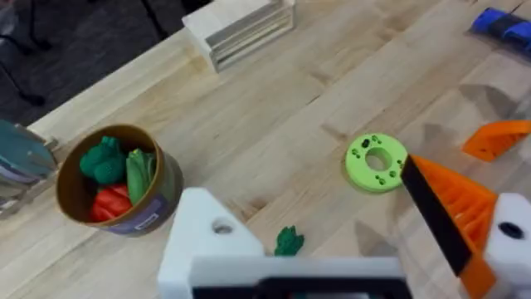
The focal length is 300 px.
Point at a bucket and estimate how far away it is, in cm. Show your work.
Pixel: (144, 217)
Endpoints: (107, 230), (135, 127)
Size in the image = √((135 − 107)² + (230 − 127)²) = 107 px
Real size ≈ 13.8 cm
Depth = focal length × real size ÷ size in the image = 300 × 13.8 ÷ 107 = 38.7 cm
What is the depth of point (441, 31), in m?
0.55
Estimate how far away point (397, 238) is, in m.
0.40
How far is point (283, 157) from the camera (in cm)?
47.3
